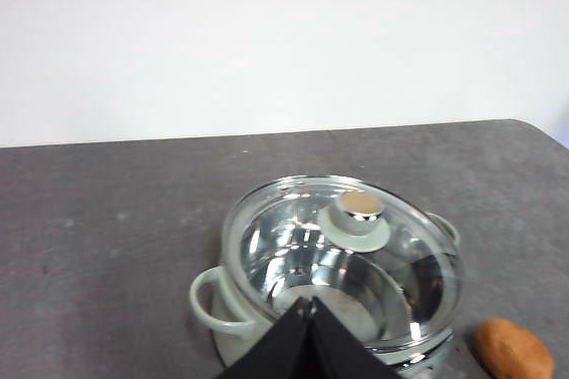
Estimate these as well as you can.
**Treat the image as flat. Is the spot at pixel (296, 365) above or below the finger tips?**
below

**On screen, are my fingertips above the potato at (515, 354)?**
yes

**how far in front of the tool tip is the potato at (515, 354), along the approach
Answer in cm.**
30.0

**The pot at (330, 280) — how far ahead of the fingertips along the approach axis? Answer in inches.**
15.3

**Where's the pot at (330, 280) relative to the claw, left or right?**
right

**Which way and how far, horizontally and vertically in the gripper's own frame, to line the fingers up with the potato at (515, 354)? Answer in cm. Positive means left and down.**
[-22.6, 23.9]

